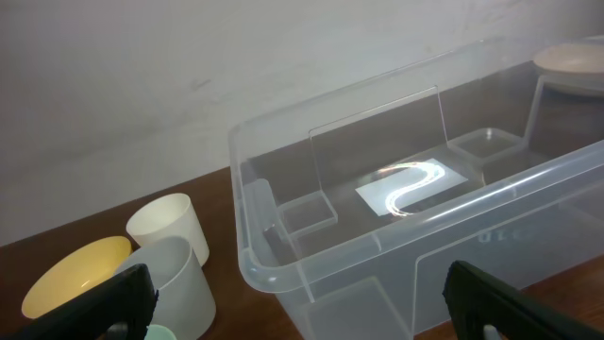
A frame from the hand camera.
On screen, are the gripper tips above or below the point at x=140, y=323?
In the picture, the gripper tips are above the point at x=140, y=323.
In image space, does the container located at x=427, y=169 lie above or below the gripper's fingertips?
The container located at x=427, y=169 appears above the gripper's fingertips in the photo.
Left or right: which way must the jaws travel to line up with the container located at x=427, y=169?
Right, judging by the image.
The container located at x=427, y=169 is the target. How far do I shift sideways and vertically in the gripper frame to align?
It's 0.171 m to the right and 0.112 m down in the gripper's frame.
